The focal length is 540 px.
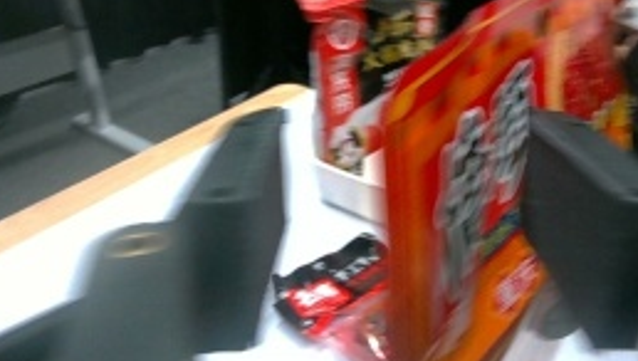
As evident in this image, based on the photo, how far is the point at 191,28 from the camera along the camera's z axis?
2746mm

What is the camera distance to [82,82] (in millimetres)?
1891

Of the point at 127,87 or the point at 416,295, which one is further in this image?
the point at 127,87

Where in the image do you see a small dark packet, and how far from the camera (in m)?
(330, 288), 0.416 m

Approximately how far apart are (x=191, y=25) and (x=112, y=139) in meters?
1.026

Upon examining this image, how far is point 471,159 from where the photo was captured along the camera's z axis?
116mm

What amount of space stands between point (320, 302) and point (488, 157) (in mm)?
296

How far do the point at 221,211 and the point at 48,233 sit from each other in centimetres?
46.8

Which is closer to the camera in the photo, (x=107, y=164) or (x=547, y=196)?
(x=547, y=196)

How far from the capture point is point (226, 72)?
5.319ft

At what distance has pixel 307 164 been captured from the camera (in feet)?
1.882

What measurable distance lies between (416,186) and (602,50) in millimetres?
113

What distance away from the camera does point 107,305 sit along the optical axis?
0.066 metres

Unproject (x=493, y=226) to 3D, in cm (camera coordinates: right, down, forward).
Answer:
(4.4, 1.1, 13.1)

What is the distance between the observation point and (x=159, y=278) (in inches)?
2.76

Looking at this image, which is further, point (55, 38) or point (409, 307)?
point (55, 38)

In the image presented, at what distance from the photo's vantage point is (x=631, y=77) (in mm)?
226

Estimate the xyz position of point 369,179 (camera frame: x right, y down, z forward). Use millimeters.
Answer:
(44, -1, 460)
